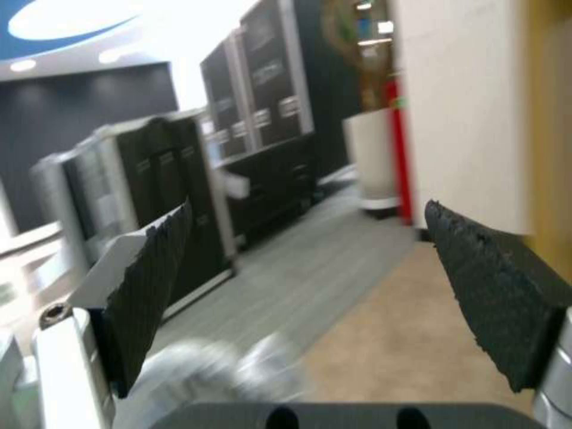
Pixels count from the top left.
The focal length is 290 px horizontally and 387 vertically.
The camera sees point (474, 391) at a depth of 22.7 in.
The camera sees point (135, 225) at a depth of 46.8 in.
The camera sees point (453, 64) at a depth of 38.0 in.
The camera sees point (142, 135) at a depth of 47.6 in.
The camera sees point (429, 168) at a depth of 44.1 in.
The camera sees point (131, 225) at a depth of 46.4 in.
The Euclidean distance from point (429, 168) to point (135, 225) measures 46.9 in.
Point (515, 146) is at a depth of 35.4 in.
